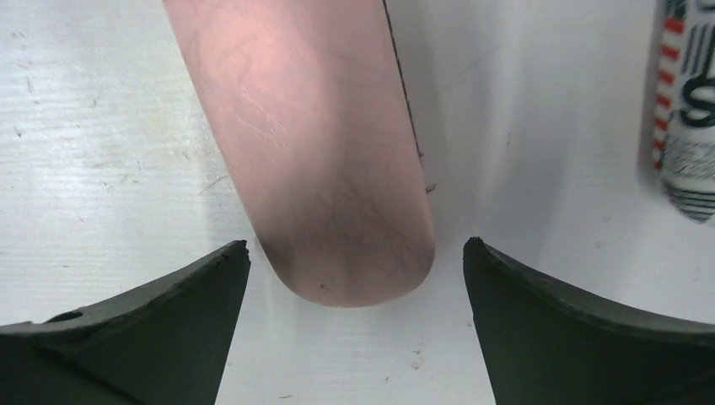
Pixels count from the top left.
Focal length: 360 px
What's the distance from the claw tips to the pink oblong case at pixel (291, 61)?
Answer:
7.4cm
